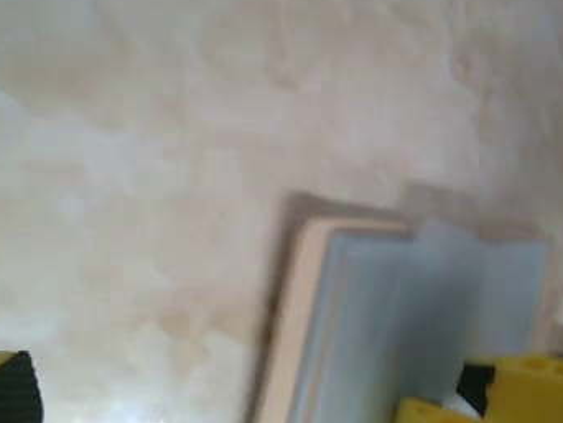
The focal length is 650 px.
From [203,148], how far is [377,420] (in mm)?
124

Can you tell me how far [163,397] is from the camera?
0.619 ft

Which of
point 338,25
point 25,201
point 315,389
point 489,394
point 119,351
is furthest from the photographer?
point 489,394

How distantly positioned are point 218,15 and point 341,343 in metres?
0.12

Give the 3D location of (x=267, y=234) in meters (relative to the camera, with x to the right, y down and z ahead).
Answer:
(-0.004, 0.007, 0.199)

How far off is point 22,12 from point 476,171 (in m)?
0.18

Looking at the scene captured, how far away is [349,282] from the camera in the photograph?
22.0 centimetres

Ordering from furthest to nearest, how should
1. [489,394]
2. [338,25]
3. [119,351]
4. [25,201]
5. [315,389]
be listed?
[489,394]
[315,389]
[338,25]
[119,351]
[25,201]

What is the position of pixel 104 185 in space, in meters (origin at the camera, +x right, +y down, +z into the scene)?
(-0.044, -0.007, 0.164)

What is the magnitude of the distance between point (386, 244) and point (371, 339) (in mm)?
34

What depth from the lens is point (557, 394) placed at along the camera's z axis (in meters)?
0.24

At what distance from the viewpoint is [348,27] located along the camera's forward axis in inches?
7.93

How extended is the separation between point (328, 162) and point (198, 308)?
6.1cm

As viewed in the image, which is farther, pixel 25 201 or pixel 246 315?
pixel 246 315

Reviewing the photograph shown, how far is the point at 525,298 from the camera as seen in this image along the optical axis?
28.8 centimetres

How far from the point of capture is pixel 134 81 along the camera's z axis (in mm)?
163

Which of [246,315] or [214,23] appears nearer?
[214,23]

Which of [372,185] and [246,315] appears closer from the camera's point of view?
[246,315]

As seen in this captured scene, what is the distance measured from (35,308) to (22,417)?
2.78 inches

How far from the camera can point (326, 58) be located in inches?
7.83

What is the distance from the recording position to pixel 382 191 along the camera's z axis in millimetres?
227

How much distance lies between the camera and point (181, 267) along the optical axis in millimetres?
183

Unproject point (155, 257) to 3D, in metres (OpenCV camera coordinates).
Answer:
(-0.034, 0.012, 0.178)
